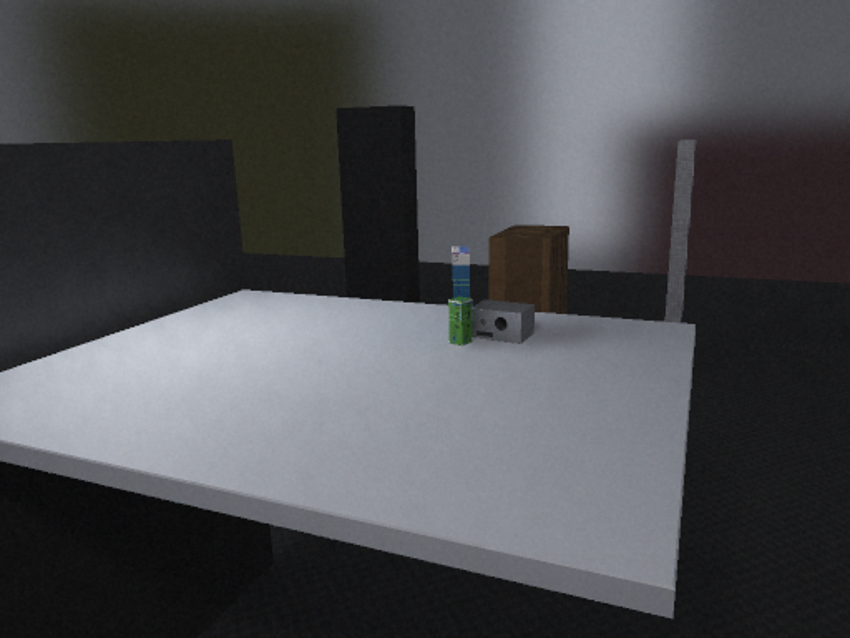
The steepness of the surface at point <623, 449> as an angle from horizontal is 0 deg.
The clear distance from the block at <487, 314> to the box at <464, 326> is 0.8 in.
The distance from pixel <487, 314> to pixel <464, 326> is 2.1 in.
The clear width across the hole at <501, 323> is 0.9 in.
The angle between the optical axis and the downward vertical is 75 deg.
